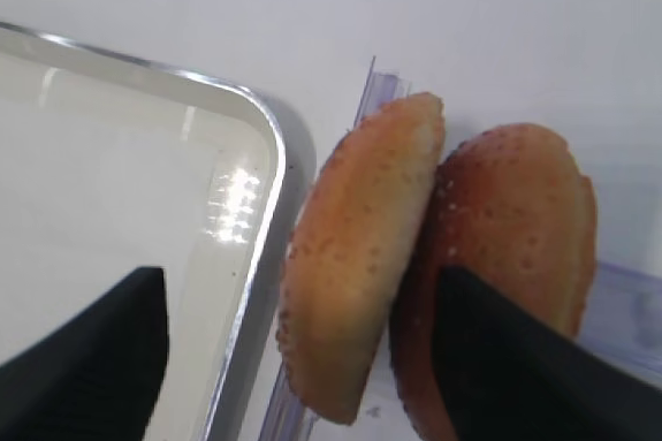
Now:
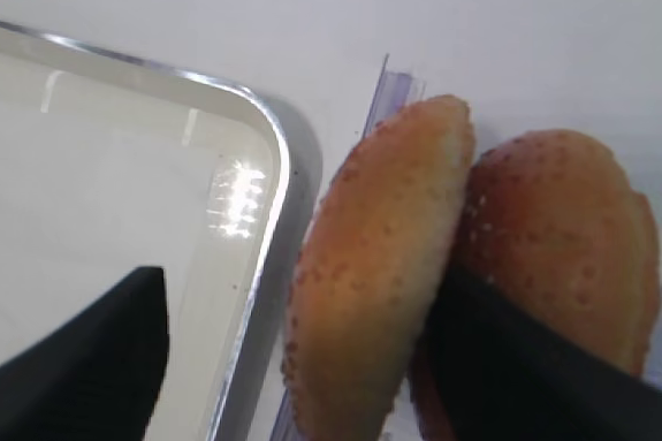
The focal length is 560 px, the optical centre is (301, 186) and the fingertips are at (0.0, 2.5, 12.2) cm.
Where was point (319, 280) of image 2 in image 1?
[308, 254]
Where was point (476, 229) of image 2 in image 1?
[443, 209]
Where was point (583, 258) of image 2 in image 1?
[529, 230]
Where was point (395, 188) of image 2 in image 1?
[374, 173]
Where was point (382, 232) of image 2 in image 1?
[363, 210]
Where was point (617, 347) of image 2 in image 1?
[556, 306]
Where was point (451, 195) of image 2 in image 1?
[423, 178]
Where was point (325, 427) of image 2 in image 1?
[313, 383]
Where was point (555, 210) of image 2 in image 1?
[508, 189]
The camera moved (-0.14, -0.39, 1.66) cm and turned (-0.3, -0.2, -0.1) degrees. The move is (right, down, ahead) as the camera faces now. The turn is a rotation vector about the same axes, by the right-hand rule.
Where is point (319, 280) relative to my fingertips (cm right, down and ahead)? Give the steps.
Match in image 1: (308, 254)
Lens distortion: small
Without the rotation = (308, 254) rotated by (0.3, 0.2, 0.1) degrees = (310, 251)
Parallax in y = 251 - 280 = -29 px
Pixels from centre = 251 - 186 = 65 px
Depth = (focal length * move down - pixels from centre * move ahead) / parallax = (560 * (-0.39) - 65 * 1.66) / (-29) = (-218.4 - 107.9) / (-29) = -326.3 / (-29) = 11.3 cm
Right of the camera = (x - centre x) * depth / focal length = (319 - 301) * 11.3 / 560 = 0.4 cm
Down from the camera = (y - centre y) * depth / focal length = (280 - 186) * 11.3 / 560 = 1.9 cm
From the fingertips = (right, down, depth) - fingertips = (0.4, 1.9, 11.3) - (0.0, 2.5, 12.2) = (0.4, -0.6, -0.9) cm
If I closed now, would that point be between the fingertips? yes
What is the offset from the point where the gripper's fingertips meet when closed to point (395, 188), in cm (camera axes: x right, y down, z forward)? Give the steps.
Match in image 1: (374, 173)
Lens distortion: small
Without the rotation = (374, 173) rotated by (0.3, 0.2, 0.1) degrees = (376, 170)
Parallax in x = 376 - 395 = -19 px
Pixels from centre = 376 - 301 = 75 px
Depth = (focal length * move right - pixels from centre * move ahead) / parallax = (560 * (-0.14) - 75 * 1.66) / (-19) = (-78.4 - 124.5) / (-19) = -202.9 / (-19) = 10.7 cm
Right of the camera = (x - centre x) * depth / focal length = (395 - 301) * 10.7 / 560 = 1.8 cm
Down from the camera = (y - centre y) * depth / focal length = (188 - 186) * 10.7 / 560 = 0.0 cm
From the fingertips = (right, down, depth) - fingertips = (1.8, 0.0, 10.7) - (0.0, 2.5, 12.2) = (1.8, -2.5, -1.5) cm
If I closed now, would that point be between the fingertips? no
